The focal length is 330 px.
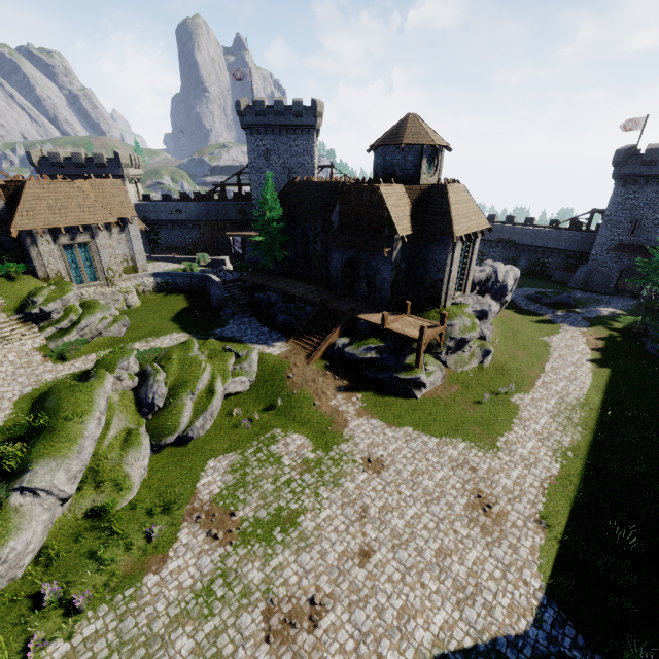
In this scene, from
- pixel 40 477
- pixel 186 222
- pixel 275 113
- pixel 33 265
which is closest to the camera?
pixel 40 477

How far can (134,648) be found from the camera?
10.6 metres

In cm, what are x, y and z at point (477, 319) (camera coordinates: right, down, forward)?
(1162, -77, 2592)

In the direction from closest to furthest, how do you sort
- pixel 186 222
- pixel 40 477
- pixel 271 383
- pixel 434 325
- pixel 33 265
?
pixel 40 477
pixel 271 383
pixel 434 325
pixel 33 265
pixel 186 222

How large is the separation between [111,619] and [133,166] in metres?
55.1

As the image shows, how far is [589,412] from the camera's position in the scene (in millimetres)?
21469

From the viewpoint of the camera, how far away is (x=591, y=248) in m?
46.3

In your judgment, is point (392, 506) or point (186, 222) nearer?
point (392, 506)

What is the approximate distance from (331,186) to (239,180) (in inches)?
1061

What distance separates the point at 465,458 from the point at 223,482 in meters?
12.7

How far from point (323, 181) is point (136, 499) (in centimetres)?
2919

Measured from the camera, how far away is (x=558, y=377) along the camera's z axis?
2508 centimetres

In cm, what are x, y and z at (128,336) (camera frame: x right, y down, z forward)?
(-1581, 53, 2588)

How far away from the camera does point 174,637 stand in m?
10.9

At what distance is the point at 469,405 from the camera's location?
21.9 m

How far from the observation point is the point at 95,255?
28.5 metres

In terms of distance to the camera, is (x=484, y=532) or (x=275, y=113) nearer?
(x=484, y=532)

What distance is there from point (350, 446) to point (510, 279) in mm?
22084

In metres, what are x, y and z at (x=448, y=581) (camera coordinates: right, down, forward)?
(4.50, 9.52, 12.46)

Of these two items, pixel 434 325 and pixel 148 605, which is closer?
pixel 148 605

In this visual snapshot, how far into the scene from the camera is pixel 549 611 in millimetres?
11789

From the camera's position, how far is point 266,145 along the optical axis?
46938 mm

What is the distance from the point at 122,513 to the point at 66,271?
22.4m
